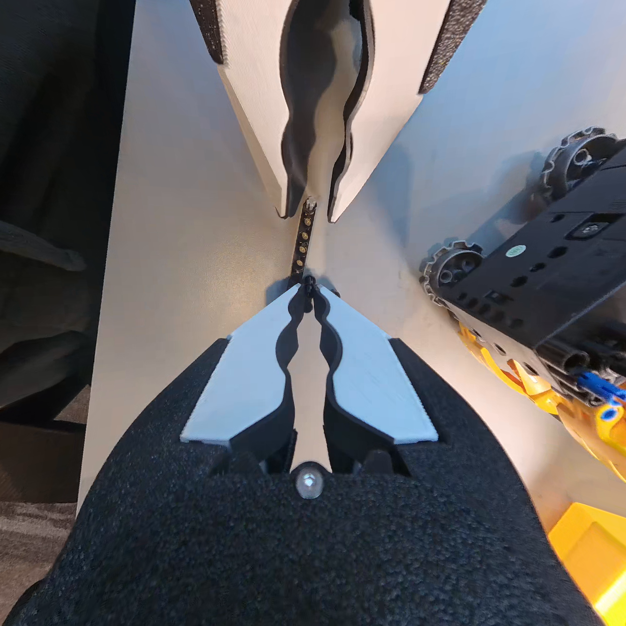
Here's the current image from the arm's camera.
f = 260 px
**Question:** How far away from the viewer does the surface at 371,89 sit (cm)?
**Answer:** About 9.2 cm from the camera.

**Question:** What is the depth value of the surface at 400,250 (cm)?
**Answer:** Around 16.4 cm.

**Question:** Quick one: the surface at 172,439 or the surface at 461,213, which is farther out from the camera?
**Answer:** I'd go with the surface at 461,213.

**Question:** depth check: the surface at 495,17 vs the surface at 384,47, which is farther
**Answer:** The surface at 495,17 is farther.

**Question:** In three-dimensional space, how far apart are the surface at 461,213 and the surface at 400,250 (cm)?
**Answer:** Around 4.2 cm.

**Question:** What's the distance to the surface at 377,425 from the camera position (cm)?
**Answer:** It's roughly 6.6 cm from the lens.

